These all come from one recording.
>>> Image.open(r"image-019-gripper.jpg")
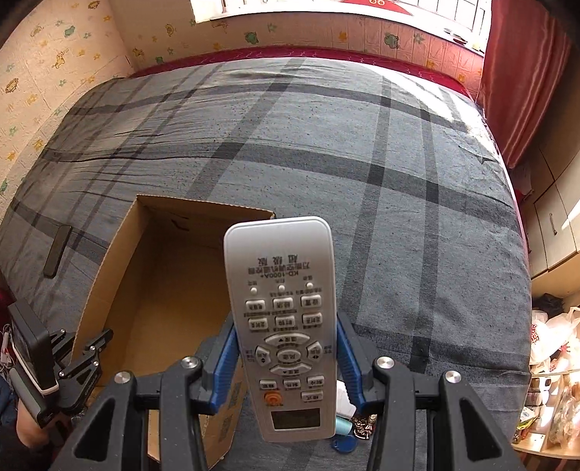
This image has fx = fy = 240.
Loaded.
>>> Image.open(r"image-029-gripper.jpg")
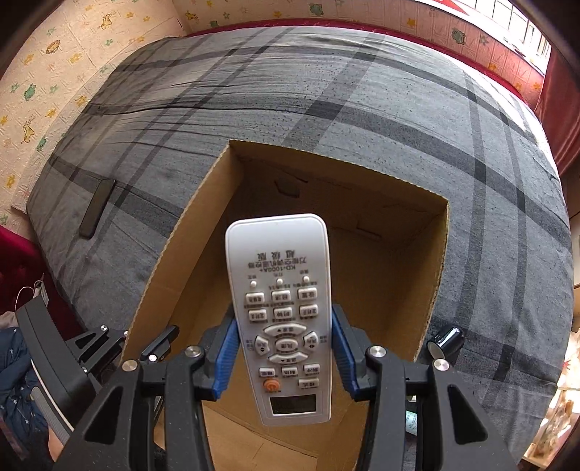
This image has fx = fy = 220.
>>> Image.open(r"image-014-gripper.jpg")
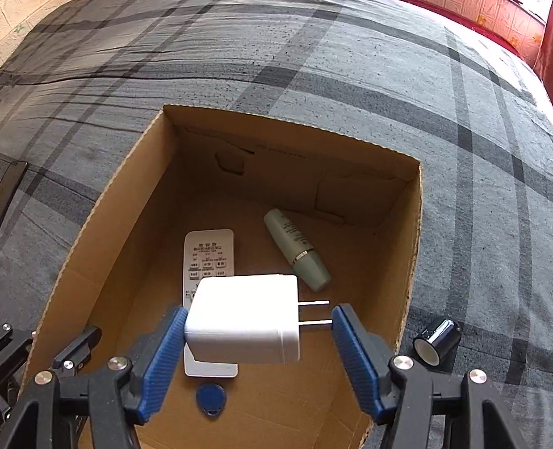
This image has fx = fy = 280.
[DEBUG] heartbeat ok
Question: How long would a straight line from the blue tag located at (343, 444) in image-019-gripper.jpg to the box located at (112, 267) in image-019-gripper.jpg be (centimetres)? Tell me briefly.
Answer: About 38.5 cm, straight-line.

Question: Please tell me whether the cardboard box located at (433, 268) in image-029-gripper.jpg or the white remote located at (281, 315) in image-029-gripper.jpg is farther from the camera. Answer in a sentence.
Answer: It's the cardboard box.

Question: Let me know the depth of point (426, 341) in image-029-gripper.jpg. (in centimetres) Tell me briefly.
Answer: Looks like 21.1 cm.

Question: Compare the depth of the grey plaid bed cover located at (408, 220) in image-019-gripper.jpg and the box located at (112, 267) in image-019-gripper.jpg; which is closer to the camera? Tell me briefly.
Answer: The box, it seems.

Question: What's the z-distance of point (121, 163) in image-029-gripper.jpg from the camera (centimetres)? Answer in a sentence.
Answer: That's 40.4 cm.

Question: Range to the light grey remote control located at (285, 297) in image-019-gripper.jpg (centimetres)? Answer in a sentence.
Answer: The depth is 9.5 cm.

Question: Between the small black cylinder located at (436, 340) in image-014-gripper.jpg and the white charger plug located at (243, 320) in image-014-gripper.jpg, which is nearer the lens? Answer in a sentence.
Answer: The white charger plug is nearer the lens.

